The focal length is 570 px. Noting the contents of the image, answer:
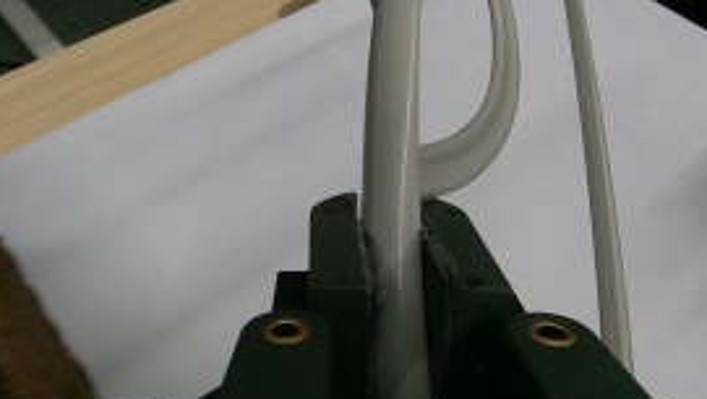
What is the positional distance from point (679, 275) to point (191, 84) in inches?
14.02

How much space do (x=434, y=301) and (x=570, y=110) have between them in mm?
392

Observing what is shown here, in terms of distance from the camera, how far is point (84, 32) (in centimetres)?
145.3

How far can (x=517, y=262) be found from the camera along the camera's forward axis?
1.160 ft

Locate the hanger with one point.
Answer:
(395, 217)

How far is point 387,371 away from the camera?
8.5cm

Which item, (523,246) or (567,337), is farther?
(523,246)

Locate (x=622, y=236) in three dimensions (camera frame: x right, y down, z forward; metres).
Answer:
(0.174, 0.024, 0.373)

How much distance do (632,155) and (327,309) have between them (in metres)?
0.398

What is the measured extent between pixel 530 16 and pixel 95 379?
438mm

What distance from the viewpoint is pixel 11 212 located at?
345 millimetres

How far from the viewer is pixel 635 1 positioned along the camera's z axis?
20.64 inches

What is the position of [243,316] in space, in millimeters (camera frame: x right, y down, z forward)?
(-62, 67, 318)

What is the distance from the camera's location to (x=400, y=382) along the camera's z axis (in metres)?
0.084

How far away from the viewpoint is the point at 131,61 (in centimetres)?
45.2

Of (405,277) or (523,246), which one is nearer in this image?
(405,277)

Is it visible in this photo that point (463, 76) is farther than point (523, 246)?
Yes

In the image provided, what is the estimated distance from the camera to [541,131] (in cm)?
42.1
